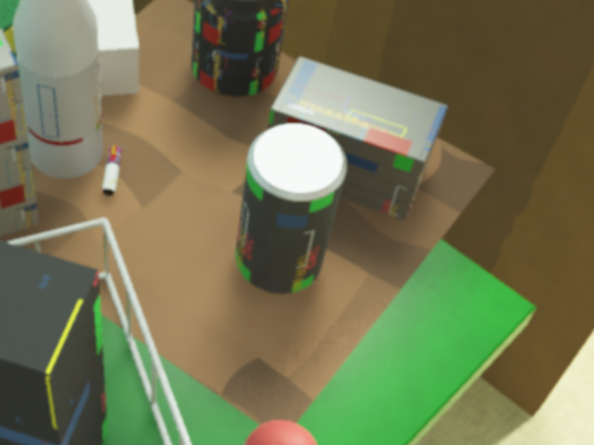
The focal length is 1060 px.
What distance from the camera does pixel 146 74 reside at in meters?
0.909

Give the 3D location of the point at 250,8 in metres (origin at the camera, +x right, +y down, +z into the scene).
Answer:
(-0.036, -0.165, 0.824)

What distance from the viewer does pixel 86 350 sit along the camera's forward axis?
1.889 ft

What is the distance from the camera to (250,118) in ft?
2.926

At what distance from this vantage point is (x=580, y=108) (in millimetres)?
1151

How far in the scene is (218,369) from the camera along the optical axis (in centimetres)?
74.8

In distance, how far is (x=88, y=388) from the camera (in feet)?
1.994

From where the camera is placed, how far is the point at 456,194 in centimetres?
86.9

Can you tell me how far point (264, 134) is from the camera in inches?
28.41
